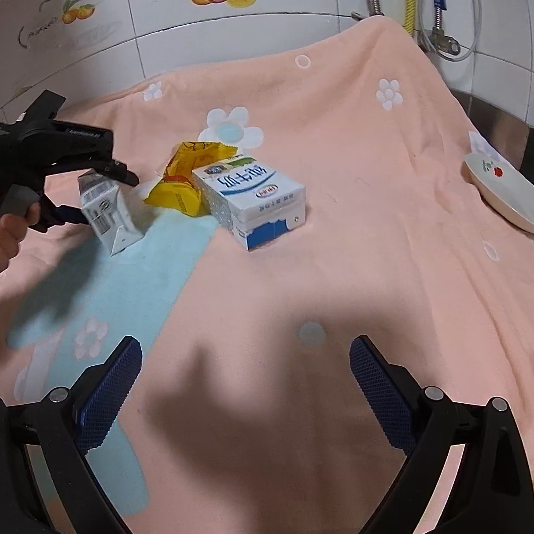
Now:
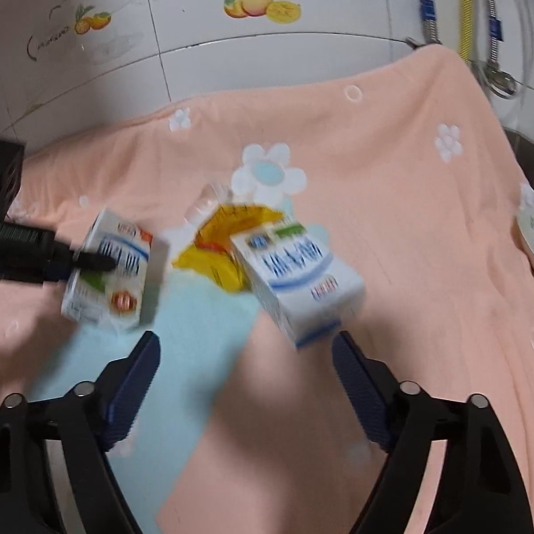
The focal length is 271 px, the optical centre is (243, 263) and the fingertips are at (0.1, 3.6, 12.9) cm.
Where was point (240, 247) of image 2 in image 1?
[199, 174]
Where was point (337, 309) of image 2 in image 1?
[280, 206]
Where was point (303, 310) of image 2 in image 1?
[249, 206]
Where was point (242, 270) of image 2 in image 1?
[201, 191]
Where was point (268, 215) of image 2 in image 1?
[223, 150]
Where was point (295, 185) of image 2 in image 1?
[253, 140]
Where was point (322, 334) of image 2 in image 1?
[271, 238]
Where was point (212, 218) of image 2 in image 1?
[176, 155]
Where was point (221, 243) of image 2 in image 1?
[184, 175]
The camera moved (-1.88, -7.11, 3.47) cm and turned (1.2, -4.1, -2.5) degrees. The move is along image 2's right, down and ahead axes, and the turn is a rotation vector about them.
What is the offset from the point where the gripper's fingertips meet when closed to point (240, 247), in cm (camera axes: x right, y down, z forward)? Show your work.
Match in image 1: (199, 174)
Lens distortion: too large to triangulate
Depth ≈ 22.7 cm
Right of the camera = (x − centre x) × depth / focal length = (240 − 243) × 22.7 / 271 = -0.3 cm
Down from the camera = (y − centre y) × depth / focal length = (247 − 263) × 22.7 / 271 = -1.3 cm
From the fingertips = (right, down, depth) − fingertips = (-0.3, -1.3, 22.7) − (0.1, 3.6, 12.9) = (-0.4, -4.9, 9.8) cm
Is that point where the fingertips would close? no
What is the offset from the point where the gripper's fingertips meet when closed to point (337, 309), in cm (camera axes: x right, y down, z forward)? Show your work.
Match in image 1: (280, 206)
Lens distortion: small
With the camera's turn undone = (280, 206) rotated by (-1.2, 4.1, 2.5) degrees = (302, 213)
Disparity in y = 213 − 309 = -96 px
Pixels from centre = 213 − 263 = -50 px
Depth = (focal length × move down − pixels from centre × move ahead) / disparity = (271 × (-7.11) − (-50) × 3.47) / (-96) = (-1926.81 − (-173.5)) / (-96) = -1753.31 / (-96) = 18.3 cm
Right of the camera ≈ 6.7 cm
Down from the camera ≈ 3.2 cm
From the fingertips = (right, down, depth) − fingertips = (6.7, 3.2, 18.3) − (0.1, 3.6, 12.9) = (6.6, -0.4, 5.4) cm
Is that point where the fingertips would close? no
